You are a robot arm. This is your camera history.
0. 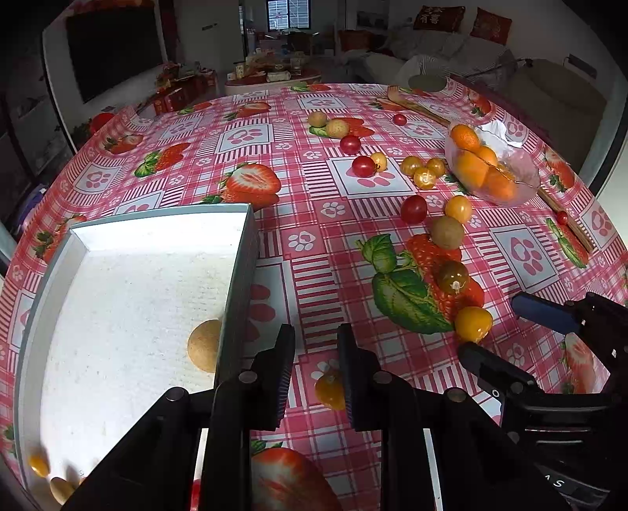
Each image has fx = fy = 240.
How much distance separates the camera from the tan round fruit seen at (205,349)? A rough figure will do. 10 cm
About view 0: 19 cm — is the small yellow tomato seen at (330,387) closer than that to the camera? yes
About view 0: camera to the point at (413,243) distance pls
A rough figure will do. 17 cm
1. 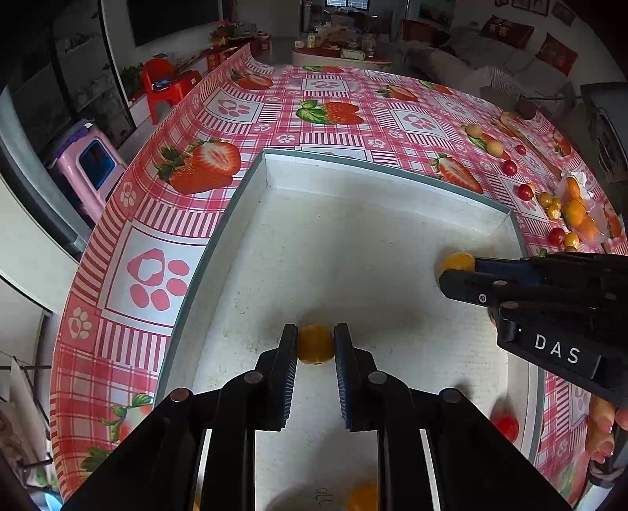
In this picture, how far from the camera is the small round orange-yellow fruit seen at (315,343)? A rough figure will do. 12 cm
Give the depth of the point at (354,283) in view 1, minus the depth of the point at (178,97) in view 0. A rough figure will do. -190 cm
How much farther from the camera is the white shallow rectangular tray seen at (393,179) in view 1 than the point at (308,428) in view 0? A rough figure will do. 6 cm
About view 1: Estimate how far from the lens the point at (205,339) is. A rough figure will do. 13 cm
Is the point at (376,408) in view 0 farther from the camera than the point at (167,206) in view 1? no
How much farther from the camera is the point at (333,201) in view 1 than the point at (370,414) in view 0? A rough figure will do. 11 cm
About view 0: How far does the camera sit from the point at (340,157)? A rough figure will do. 24 cm
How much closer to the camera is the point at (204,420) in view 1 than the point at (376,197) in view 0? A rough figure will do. 14 cm
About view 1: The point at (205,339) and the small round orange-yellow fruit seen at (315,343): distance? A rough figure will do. 6 cm
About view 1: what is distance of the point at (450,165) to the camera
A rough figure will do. 23 cm
